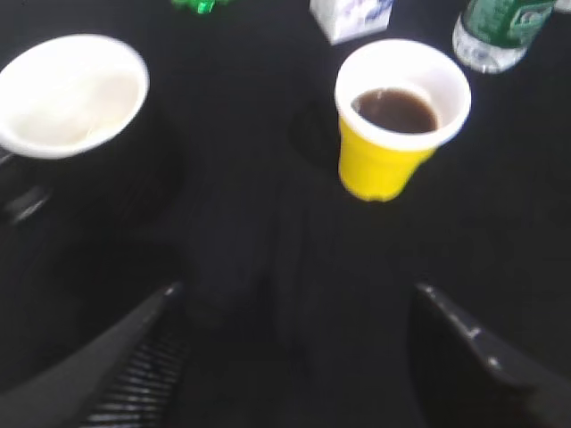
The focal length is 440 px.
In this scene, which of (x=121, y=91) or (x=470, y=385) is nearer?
(x=470, y=385)

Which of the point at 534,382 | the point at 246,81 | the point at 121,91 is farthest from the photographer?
the point at 246,81

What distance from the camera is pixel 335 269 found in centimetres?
27.4

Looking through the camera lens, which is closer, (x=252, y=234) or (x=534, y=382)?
(x=534, y=382)

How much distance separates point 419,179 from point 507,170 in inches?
2.48

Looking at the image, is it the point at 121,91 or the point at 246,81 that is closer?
the point at 121,91

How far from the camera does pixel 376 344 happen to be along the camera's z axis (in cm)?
25.3

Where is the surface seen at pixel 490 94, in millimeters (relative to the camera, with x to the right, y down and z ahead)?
(159, -81, 344)

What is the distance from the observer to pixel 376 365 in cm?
24.8

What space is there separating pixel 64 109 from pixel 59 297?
0.111 metres

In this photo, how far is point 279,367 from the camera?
247 mm

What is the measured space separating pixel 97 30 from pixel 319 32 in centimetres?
18.6

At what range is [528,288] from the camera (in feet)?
0.888

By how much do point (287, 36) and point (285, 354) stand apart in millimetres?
257

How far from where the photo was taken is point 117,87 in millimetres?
238

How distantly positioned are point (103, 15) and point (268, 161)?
0.206m

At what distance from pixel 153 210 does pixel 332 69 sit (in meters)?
0.180

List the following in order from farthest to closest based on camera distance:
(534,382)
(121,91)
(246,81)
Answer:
(246,81)
(121,91)
(534,382)

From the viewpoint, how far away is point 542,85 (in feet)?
1.148

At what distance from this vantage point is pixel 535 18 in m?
0.312

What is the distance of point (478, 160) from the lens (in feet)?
1.032

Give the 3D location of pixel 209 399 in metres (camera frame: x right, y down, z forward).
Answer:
(-0.041, 0.108, 0.239)

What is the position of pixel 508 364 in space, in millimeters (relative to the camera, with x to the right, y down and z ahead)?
(38, 28, 75)
